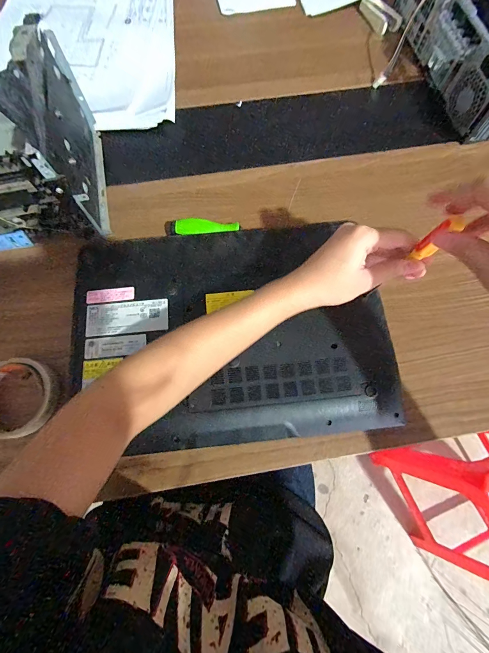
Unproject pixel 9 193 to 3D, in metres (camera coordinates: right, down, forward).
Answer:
(-0.260, -0.146, 0.335)

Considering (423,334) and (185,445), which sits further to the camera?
(423,334)

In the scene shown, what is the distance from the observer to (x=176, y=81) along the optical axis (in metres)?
0.53

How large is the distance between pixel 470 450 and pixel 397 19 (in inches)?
45.10

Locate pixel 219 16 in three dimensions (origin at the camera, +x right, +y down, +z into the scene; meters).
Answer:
(-0.048, -0.593, 0.580)

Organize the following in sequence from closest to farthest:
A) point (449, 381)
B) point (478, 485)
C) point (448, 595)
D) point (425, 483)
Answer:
point (449, 381) < point (478, 485) < point (448, 595) < point (425, 483)

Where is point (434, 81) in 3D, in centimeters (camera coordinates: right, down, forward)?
(32.6, -42.2, 52.0)

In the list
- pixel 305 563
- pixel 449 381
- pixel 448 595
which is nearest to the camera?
pixel 449 381

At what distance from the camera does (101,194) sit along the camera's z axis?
0.45 meters

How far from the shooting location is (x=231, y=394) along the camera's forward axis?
1.122ft

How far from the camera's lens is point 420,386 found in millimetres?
377

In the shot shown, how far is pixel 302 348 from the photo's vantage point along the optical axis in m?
0.35

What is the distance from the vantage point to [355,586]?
0.93 meters

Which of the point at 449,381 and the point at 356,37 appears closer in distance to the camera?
the point at 449,381

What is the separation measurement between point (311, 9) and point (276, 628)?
0.93 meters

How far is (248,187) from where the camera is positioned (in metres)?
0.46

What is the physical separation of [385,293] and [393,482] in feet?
2.83

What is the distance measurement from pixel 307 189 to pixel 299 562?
0.54 meters

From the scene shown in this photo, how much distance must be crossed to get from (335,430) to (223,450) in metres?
0.13

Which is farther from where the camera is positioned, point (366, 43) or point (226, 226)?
point (366, 43)

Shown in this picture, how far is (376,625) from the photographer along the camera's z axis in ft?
2.92

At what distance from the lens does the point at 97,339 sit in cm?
35.2

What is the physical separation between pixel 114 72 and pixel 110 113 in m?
0.10
